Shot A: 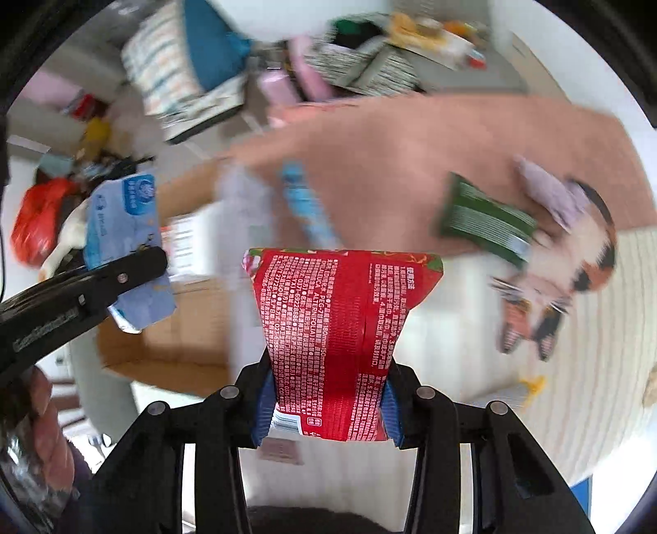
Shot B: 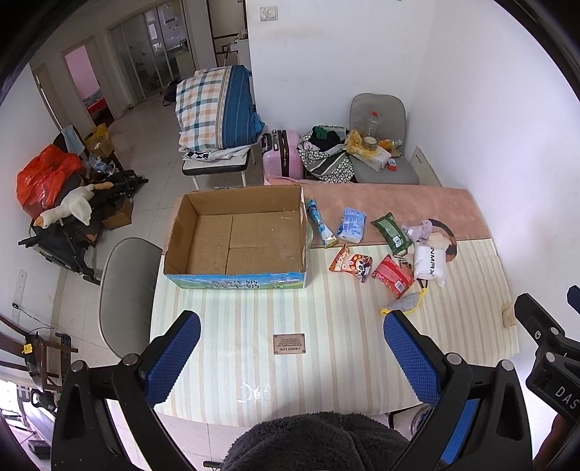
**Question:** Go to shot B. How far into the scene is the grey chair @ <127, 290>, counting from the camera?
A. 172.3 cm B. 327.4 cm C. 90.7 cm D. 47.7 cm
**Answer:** D.

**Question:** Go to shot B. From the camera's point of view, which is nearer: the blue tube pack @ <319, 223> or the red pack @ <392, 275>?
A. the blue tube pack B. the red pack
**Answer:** B.

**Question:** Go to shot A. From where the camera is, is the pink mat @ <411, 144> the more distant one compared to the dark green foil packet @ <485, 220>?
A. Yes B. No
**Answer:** A.

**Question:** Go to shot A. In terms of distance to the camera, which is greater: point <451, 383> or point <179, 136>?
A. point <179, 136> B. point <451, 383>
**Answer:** A.

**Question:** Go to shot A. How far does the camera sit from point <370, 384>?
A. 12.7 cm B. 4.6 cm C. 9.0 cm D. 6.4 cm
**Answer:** C.

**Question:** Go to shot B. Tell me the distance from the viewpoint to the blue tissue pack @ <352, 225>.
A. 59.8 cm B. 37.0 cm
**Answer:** A.

